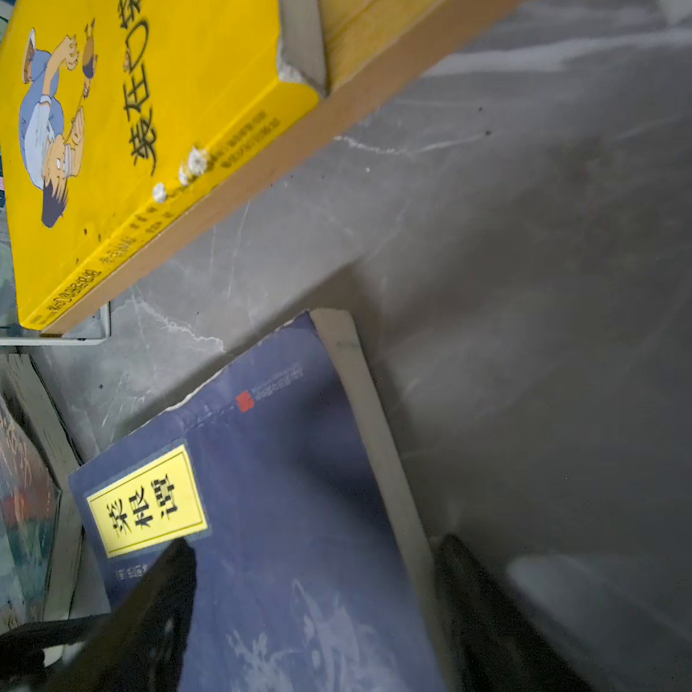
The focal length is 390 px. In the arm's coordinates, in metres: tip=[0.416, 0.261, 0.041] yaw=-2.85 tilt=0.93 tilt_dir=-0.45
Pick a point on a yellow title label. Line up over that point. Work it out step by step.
Yellow title label: pixel (149, 501)
Going straight down, the gripper lands at: (337, 541)
Offset right in the image ≈ -0.093 m
Offset up in the image ≈ -0.007 m, after correcting for the viewing angle (in raw pixels, the point is above the landing spot)
Image right, in the arm's axes = (cos(yaw), sin(yaw)) = (cos(-2.85), sin(-2.85)) = (-0.958, -0.287)
Image up, in the arm's axes = (-sin(yaw), cos(yaw)) = (0.287, -0.958)
Move = offset right × image right + offset up × image up = -0.093 × (-0.958, -0.287) + (-0.007) × (0.287, -0.958) = (0.087, 0.033) m
Goal = tip + move = (0.416, 0.261) + (0.087, 0.033) = (0.503, 0.294) m
Distance to move = √(0.087² + 0.033²) = 0.093 m
Lined up to begin with (within 0.02 m)? 0.093 ≥ 0.02, so no
